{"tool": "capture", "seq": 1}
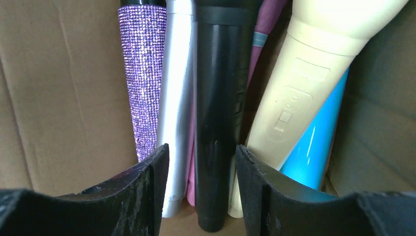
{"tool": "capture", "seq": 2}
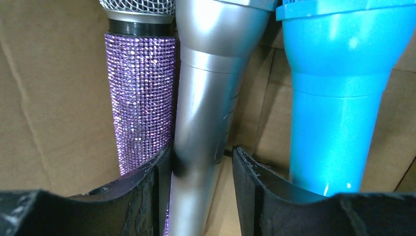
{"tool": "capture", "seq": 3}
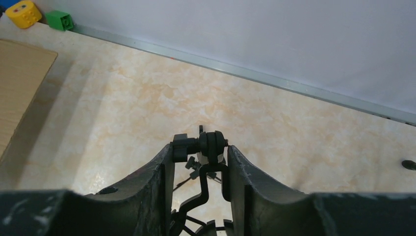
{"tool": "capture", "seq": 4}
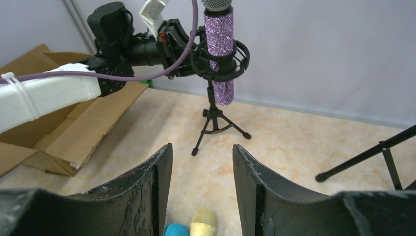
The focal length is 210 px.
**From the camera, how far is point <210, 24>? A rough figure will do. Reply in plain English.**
I'd say 29 cm.

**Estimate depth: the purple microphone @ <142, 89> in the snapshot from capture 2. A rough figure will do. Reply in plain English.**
12 cm.

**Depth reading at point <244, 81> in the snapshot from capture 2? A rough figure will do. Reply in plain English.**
13 cm or so.

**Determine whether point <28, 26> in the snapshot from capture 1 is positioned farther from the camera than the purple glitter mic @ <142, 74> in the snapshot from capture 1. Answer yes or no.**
No.

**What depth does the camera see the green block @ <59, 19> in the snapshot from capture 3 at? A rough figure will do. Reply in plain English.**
Depth: 49 cm.

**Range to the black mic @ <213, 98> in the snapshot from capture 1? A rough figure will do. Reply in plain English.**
I'd say 13 cm.

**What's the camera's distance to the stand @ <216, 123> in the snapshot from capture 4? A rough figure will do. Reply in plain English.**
The depth is 57 cm.

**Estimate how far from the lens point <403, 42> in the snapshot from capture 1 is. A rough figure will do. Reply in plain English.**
Point <403, 42> in the snapshot from capture 1 sits about 10 cm away.

